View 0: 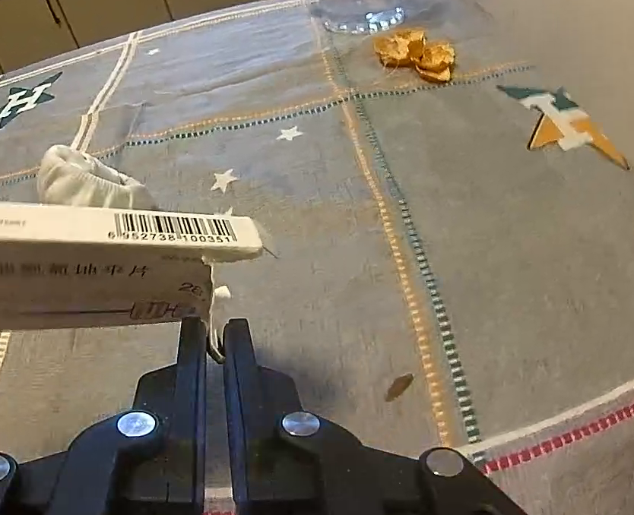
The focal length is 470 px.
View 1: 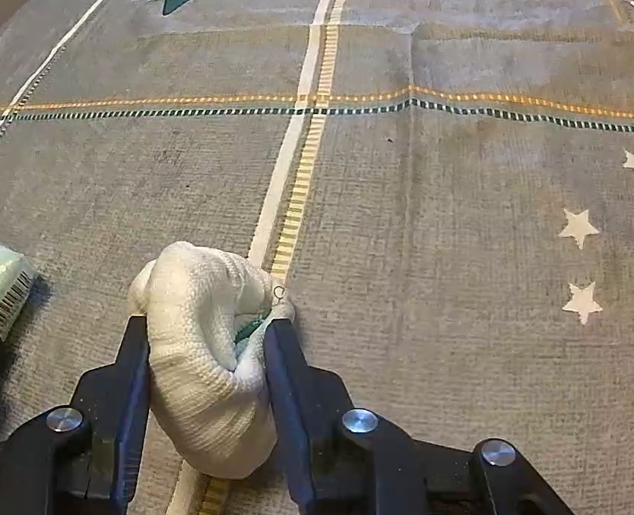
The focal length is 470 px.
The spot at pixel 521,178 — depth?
Roughly 7 in.

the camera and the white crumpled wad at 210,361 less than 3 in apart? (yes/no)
No.

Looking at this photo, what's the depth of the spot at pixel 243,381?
Roughly 4 in.

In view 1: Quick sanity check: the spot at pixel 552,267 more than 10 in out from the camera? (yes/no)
No.

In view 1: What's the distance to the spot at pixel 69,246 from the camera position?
Roughly 7 in.

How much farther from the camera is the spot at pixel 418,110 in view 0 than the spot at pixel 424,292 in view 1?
5 in.

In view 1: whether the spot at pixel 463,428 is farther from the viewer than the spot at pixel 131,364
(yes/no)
Yes.

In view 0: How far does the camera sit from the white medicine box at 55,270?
Roughly 4 in.

